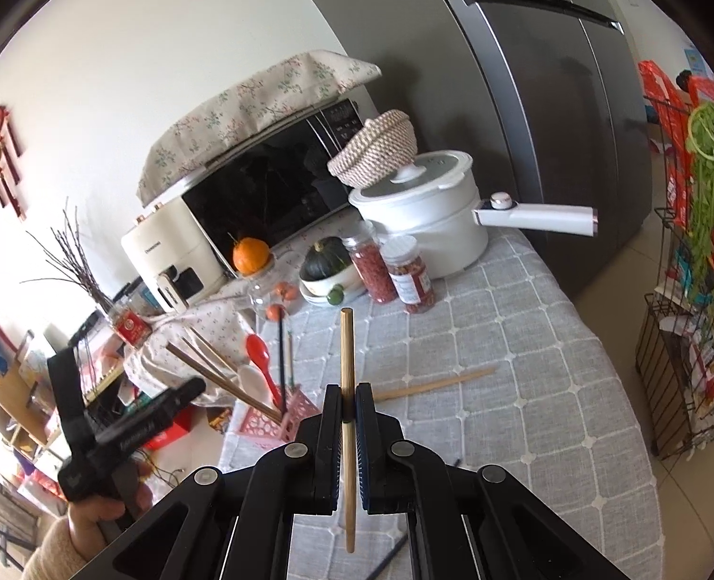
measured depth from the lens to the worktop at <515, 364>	325 millimetres
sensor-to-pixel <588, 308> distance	619 millimetres
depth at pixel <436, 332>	428 millimetres
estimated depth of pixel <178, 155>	486 millimetres
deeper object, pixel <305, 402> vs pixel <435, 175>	pixel <435, 175>
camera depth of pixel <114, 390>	808 millimetres
